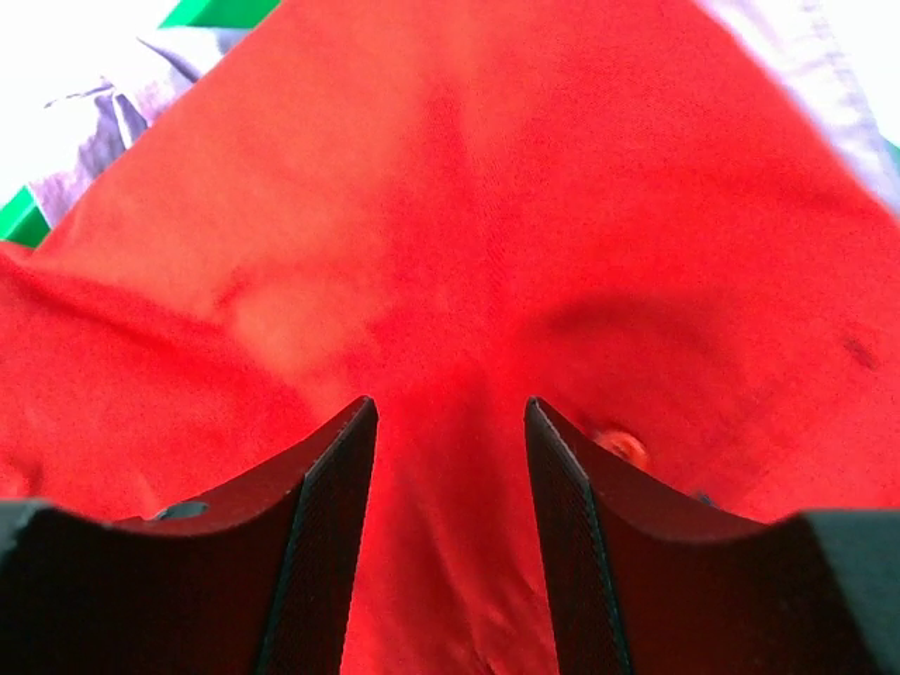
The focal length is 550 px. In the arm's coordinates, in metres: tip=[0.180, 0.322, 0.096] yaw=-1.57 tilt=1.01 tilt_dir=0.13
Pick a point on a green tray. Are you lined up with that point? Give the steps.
Green tray: pixel (23, 225)
Going straight down, the gripper lands at: (461, 403)
Gap right in the image: about -0.162 m
Gap up in the image: about 0.064 m
Image right, in the arm's axes = (cos(yaw), sin(yaw)) = (cos(-1.57), sin(-1.57)) = (0.001, -1.000)
Image up, in the arm's axes = (-sin(yaw), cos(yaw)) = (1.000, 0.001)
Move = gap right * image right + gap up * image up = -0.162 * (0.001, -1.000) + 0.064 * (1.000, 0.001) = (0.064, 0.162) m
Goal = tip + move = (0.180, 0.322) + (0.064, 0.162) = (0.244, 0.484) m
Distance to move = sqrt(0.064^2 + 0.162^2) = 0.174 m
Lined up (within 0.02 m)? 0.174 >= 0.02, so no
